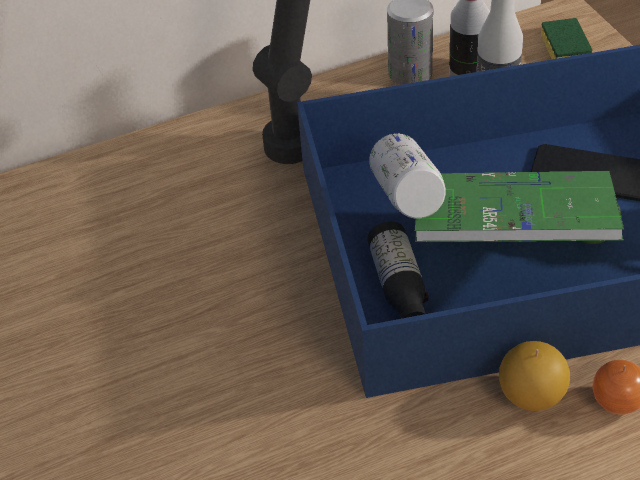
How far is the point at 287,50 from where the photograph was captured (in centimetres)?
149.2

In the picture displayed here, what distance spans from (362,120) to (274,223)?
182 mm

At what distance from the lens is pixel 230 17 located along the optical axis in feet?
5.772

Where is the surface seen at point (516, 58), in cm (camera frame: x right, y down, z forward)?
(26.5, -24.5, 155.4)

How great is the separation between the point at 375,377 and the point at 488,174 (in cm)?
32.7

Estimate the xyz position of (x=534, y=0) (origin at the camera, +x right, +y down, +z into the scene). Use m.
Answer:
(0.370, -0.413, 1.991)

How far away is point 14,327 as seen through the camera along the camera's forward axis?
1.428 m

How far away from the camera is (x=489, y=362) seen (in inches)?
51.86

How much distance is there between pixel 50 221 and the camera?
61.28 inches

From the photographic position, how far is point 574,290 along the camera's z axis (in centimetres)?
125.6

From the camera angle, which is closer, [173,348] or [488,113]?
[173,348]

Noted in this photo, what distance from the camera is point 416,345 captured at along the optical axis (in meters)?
1.270

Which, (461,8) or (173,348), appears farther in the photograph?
(461,8)

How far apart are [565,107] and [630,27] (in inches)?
65.85

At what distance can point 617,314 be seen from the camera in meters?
1.300

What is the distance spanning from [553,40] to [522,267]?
0.452 metres

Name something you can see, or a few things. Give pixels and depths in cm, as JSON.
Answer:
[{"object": "jar", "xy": [407, 176], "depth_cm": 133.0}, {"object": "sponge", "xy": [564, 38], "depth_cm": 173.3}]

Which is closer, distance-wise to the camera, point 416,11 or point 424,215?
point 424,215
